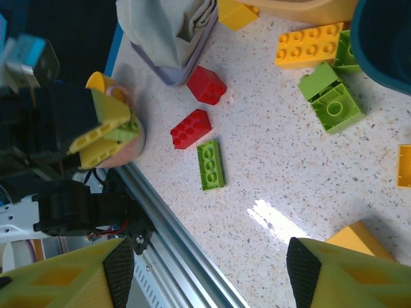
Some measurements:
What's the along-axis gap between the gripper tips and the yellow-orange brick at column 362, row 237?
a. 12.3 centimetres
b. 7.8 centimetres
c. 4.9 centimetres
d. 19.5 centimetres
b
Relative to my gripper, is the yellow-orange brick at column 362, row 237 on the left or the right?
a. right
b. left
a
